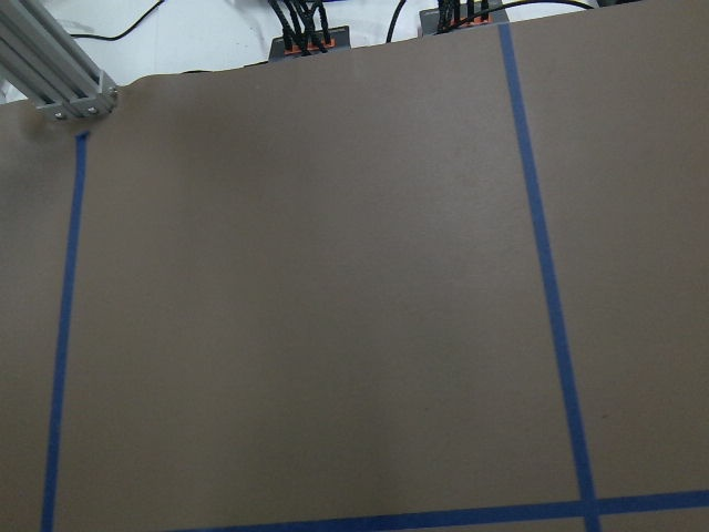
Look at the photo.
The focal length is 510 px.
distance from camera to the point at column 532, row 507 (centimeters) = 34.8
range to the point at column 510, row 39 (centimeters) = 46.1
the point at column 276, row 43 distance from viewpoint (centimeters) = 58.6
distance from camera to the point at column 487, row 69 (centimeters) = 45.4
